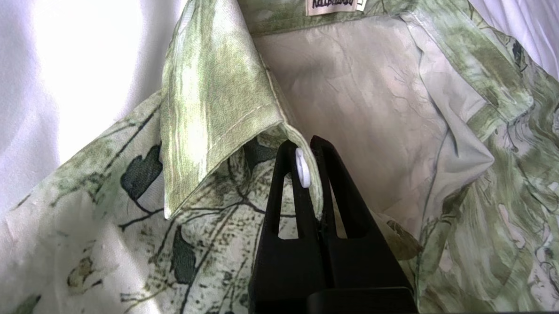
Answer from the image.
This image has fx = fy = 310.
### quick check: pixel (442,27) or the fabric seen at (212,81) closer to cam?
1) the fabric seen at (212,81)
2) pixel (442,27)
1

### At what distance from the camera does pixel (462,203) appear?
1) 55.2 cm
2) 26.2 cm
2

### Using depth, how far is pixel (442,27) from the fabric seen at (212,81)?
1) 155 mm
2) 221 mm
2

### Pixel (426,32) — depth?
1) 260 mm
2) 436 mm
1

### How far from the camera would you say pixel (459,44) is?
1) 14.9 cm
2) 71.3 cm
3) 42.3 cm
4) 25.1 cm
4

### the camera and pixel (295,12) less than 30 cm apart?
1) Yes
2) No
1

